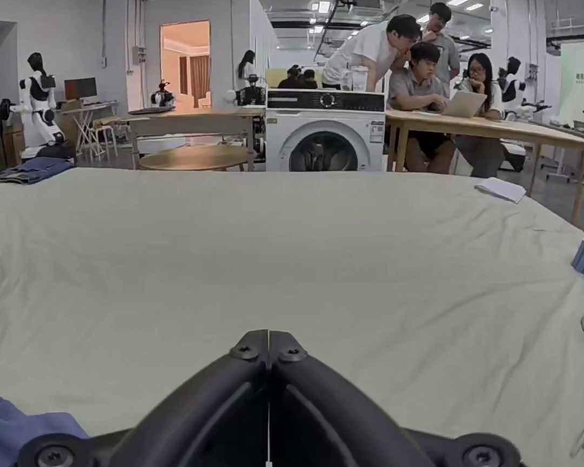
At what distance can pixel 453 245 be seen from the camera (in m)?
0.546

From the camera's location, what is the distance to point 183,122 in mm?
1476

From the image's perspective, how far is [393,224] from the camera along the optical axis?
638mm

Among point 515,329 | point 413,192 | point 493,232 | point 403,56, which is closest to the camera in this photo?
point 515,329

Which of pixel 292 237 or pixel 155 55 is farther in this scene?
pixel 155 55

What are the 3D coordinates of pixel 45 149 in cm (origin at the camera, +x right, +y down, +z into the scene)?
(-290.5, -92.0, 276.3)

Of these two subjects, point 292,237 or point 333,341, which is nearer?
point 333,341

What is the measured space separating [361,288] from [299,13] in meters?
8.714

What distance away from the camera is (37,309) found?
1.073 feet

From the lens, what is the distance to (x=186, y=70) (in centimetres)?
584.8

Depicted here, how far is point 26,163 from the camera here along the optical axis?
0.921m

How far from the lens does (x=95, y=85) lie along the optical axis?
449.3 cm

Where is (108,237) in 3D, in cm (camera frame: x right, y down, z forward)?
(-36.0, 1.5, 53.6)

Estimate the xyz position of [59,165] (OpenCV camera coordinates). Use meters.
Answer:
(-0.916, -0.246, 0.966)

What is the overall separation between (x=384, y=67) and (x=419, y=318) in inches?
76.42

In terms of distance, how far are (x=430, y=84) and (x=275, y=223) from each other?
6.756 ft

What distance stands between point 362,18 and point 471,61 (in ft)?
21.792

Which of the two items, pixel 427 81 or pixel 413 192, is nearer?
pixel 413 192

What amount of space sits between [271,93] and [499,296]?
4.190 ft

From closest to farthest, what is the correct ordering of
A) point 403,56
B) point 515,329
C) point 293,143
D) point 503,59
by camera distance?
1. point 515,329
2. point 293,143
3. point 403,56
4. point 503,59

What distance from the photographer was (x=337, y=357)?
1.055 ft

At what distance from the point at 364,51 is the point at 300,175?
4.303 ft

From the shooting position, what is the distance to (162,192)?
795 mm
